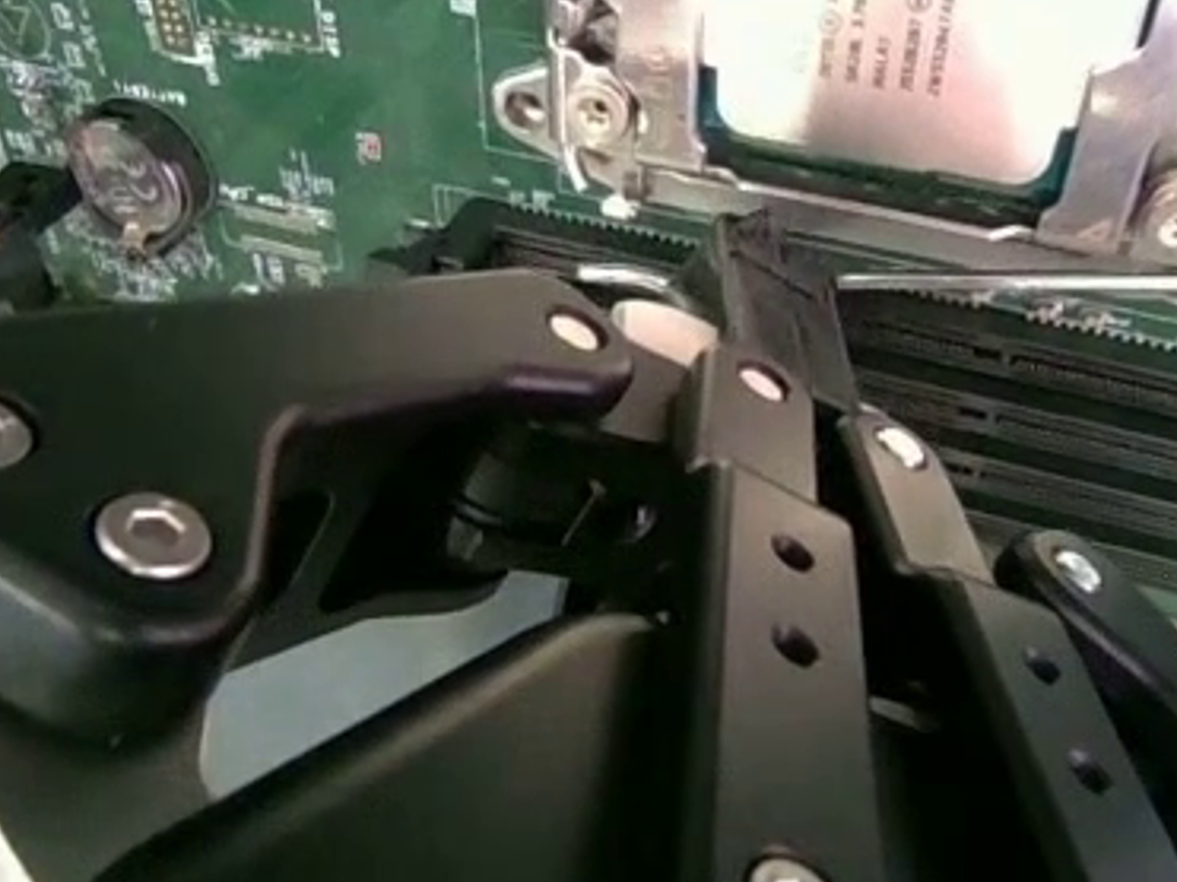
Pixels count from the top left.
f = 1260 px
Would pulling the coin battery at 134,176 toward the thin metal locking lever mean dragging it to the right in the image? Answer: yes
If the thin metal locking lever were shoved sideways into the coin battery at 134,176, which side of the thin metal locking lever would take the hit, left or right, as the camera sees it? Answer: left
